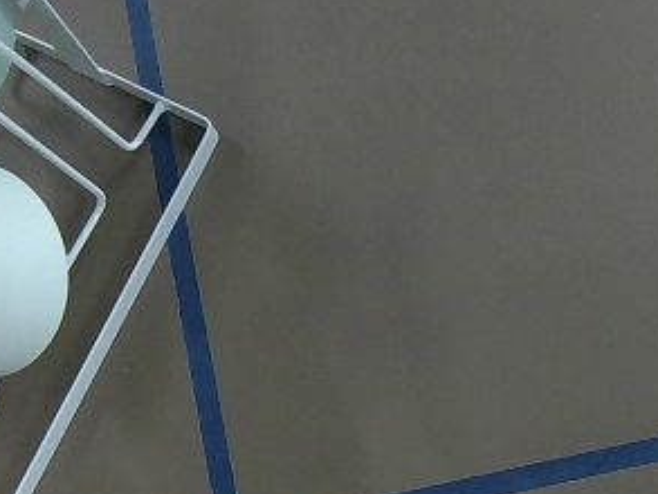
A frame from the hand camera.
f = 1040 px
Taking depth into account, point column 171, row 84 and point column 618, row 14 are 197 millimetres apart.
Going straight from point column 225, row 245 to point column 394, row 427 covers 106 millimetres.
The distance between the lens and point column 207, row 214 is 454 millimetres.
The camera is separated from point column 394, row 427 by 422 millimetres.
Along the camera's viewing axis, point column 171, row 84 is 470 millimetres out.
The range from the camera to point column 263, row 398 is 431 millimetres.
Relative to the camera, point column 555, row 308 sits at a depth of 426 millimetres.
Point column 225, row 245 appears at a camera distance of 449 millimetres.
